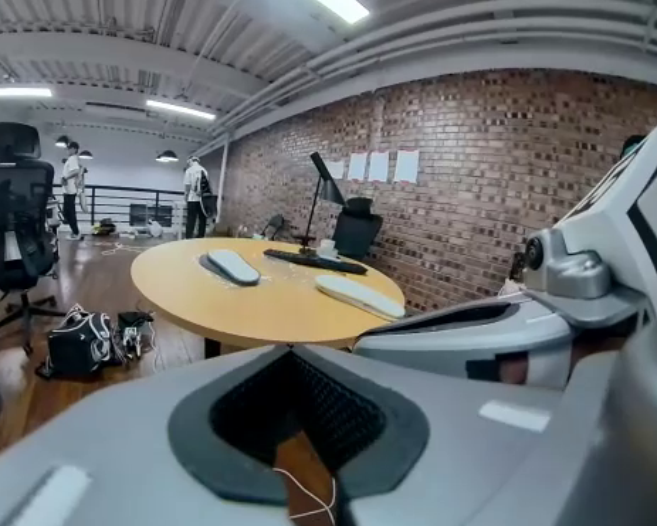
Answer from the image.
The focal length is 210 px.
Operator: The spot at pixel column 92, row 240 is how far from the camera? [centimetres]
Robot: 236.8 cm
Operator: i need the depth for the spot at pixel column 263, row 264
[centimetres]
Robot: 79.1 cm
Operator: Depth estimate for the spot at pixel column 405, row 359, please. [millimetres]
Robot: 94 mm
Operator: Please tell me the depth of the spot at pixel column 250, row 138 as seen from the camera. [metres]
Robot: 3.845 m
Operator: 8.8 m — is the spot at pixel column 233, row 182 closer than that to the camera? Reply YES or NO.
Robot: YES
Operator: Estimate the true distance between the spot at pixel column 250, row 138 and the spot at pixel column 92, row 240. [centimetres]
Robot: 373.3 cm
